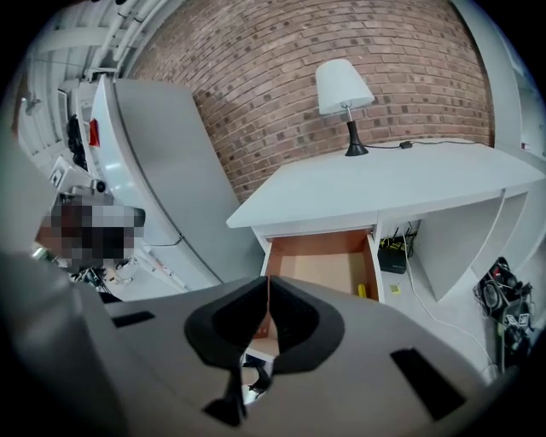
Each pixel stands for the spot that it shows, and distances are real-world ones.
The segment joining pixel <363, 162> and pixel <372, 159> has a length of 4.6 cm.
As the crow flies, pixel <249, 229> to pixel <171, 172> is 67.3 cm.
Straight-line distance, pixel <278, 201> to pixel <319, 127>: 57.4 cm.
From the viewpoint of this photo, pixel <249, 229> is 101.8 cm away.
